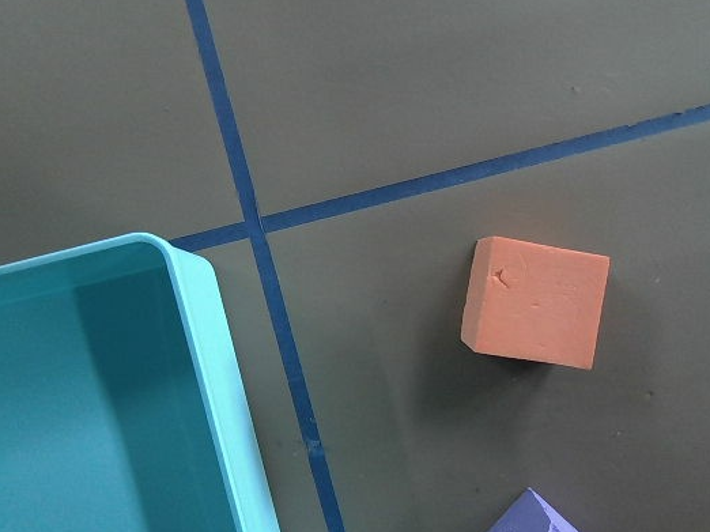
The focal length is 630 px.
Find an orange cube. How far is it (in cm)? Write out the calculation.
Position in the image: (536, 301)
Edges: (524, 359), (544, 245)
Span in the image = √((544 - 524)² + (359 - 245)²) = 116 px
Actual span ≈ 6.0 cm
Depth = focal length × actual span / span in the image = 630 × 6.0 / 116 = 32.6 cm
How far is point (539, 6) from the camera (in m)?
0.381
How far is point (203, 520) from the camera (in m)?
0.372
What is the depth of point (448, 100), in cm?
37.8
